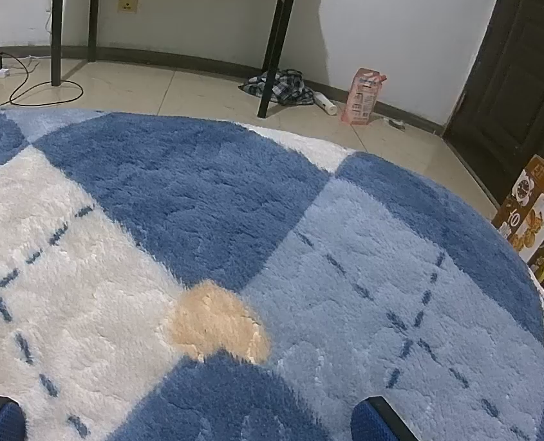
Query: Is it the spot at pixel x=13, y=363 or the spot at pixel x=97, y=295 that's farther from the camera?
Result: the spot at pixel x=97, y=295
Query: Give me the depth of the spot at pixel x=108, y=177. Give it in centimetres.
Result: roughly 19.7 cm
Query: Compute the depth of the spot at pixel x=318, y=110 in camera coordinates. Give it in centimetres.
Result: roughly 206.0 cm
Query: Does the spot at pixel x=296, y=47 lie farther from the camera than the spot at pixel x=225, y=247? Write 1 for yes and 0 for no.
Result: 1
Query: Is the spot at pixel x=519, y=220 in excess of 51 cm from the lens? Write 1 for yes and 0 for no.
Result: 1
